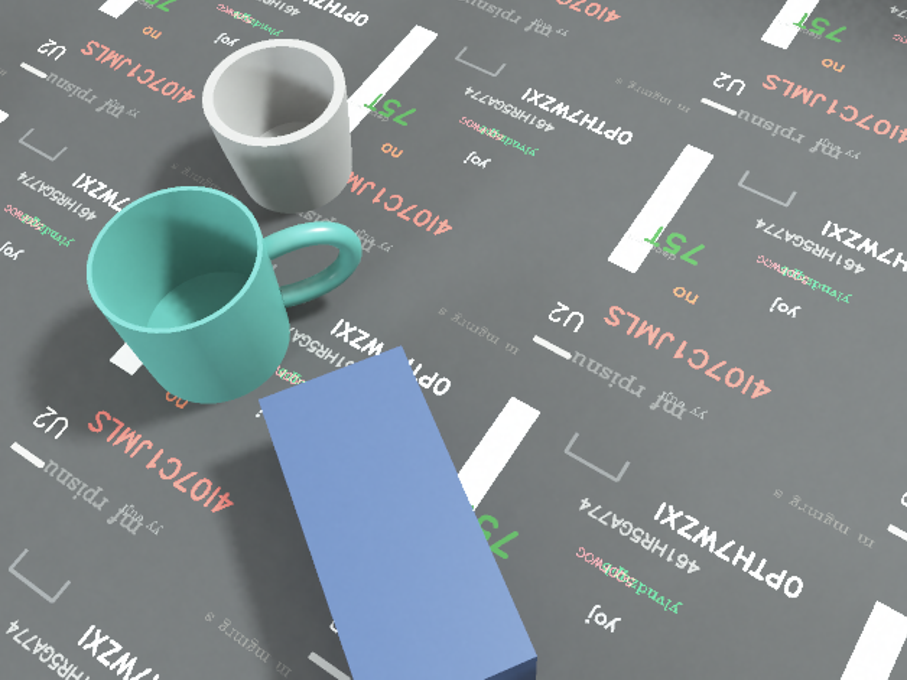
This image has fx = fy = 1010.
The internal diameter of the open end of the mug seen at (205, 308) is 6.7 cm.
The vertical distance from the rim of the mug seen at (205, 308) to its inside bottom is 5.9 cm.
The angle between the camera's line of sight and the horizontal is 60°.
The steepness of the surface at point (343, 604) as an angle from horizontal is 0°.
